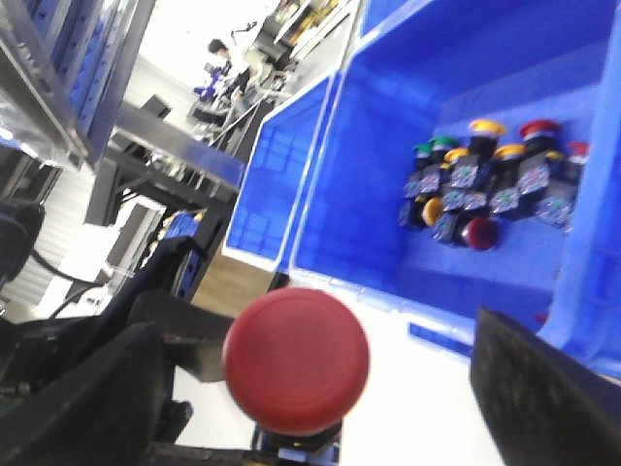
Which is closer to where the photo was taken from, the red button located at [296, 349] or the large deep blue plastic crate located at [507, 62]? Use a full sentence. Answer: For the red button located at [296, 349] versus the large deep blue plastic crate located at [507, 62], closer to the camera is the red button.
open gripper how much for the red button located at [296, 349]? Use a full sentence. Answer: The real-world width of the red button located at [296, 349] is close to 0.036 meters.
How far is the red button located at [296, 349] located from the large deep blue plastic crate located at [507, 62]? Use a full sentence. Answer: A straight line from the red button located at [296, 349] to the large deep blue plastic crate located at [507, 62] would be 0.540 meters long.
